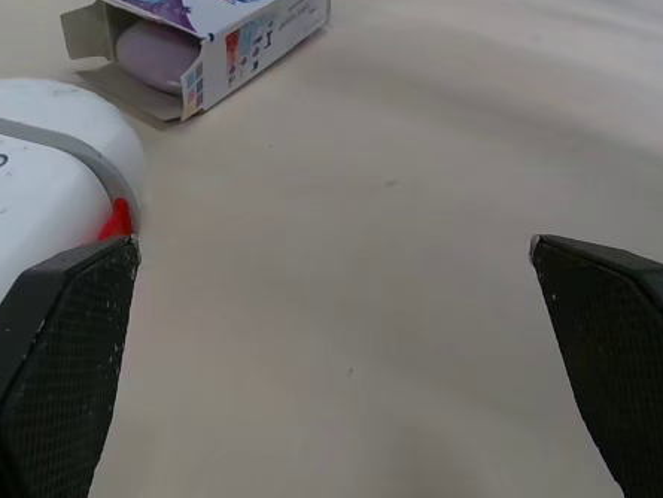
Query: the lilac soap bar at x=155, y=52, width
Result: roughly 24 mm
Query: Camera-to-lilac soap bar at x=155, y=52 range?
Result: Looks like 224 mm.
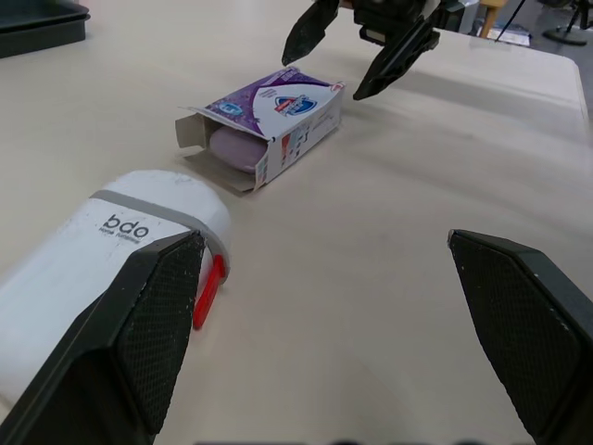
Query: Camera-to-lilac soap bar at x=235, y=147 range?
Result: Looks like 224 mm.
